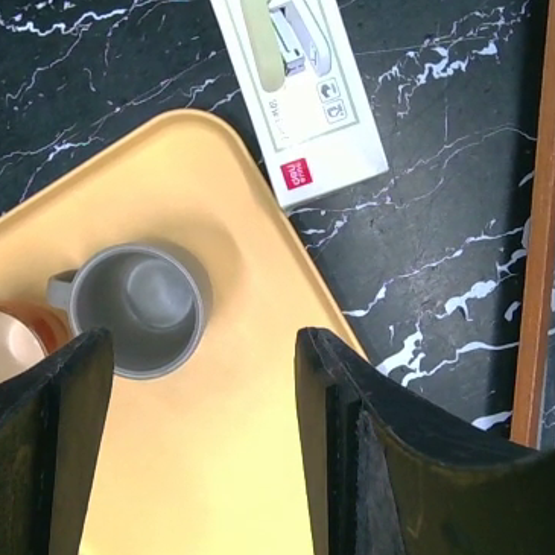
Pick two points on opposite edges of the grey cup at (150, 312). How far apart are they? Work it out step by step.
Real size ≈ 6.5 cm
Edge pixels: (95, 256), (192, 354)
Size in the image = √((192 − 95)² + (354 − 256)²) = 138 px
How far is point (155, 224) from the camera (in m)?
0.329
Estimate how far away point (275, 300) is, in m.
0.327
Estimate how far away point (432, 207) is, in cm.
31.1
